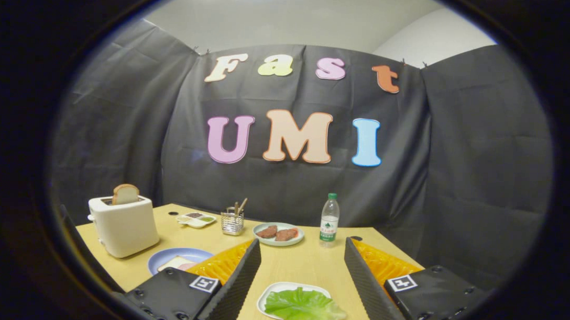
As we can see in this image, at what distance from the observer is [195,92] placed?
106.8cm

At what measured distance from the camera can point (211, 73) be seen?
109.4 centimetres

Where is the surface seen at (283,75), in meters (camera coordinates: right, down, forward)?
(-0.028, -0.642, 1.009)

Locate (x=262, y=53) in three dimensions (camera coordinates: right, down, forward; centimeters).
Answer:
(-20.9, -93.8, 106.4)

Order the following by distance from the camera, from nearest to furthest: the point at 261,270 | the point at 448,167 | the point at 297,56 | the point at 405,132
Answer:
the point at 261,270
the point at 448,167
the point at 405,132
the point at 297,56

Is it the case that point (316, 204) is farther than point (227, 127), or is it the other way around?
point (227, 127)

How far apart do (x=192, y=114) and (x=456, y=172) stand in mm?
1696

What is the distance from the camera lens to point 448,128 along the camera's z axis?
25.42 inches

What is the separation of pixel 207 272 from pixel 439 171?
1.127 meters

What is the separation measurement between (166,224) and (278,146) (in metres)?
0.766

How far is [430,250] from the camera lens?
1.870 feet

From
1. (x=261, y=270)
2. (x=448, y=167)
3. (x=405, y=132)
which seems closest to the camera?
(x=261, y=270)

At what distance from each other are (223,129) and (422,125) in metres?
1.279

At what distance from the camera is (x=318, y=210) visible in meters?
0.915

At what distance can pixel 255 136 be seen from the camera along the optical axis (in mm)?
993

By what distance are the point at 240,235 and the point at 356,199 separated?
25.43 inches

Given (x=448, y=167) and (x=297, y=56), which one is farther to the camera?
(x=297, y=56)

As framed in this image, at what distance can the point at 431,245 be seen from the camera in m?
0.584

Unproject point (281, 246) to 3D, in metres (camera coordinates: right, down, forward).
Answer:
(-0.024, 0.363, 0.562)

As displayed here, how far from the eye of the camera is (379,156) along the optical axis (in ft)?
2.914

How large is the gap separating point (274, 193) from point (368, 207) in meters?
0.538

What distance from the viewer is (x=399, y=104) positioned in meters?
0.893

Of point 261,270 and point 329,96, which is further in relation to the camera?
point 329,96
